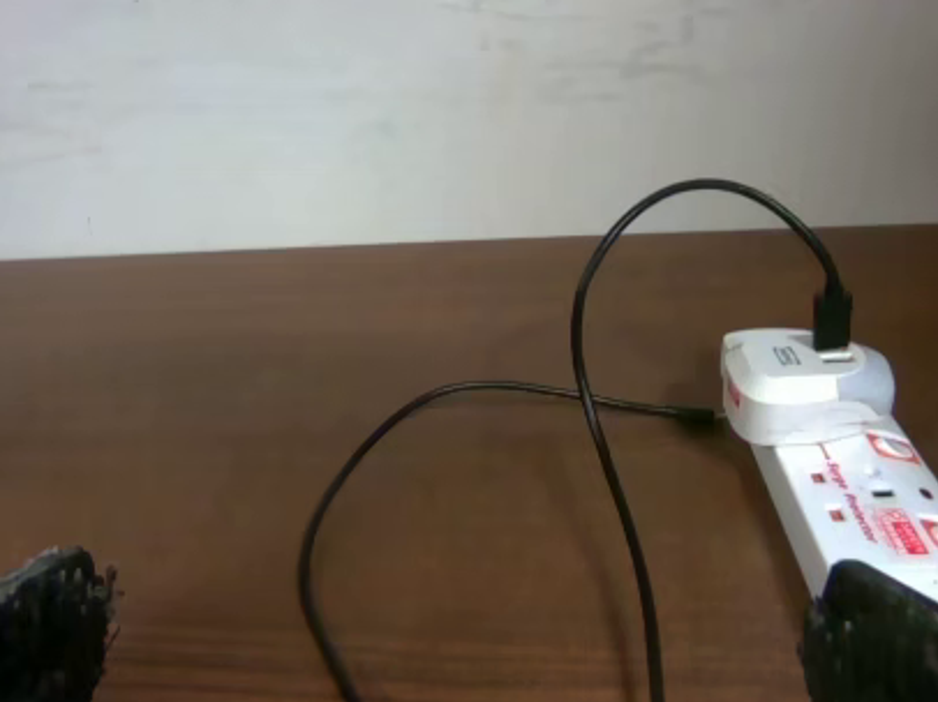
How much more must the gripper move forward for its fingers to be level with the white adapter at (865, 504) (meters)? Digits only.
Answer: 0.172
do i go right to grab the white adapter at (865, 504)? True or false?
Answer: true
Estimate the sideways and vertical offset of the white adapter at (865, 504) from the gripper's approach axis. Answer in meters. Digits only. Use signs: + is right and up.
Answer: (0.161, -0.123)
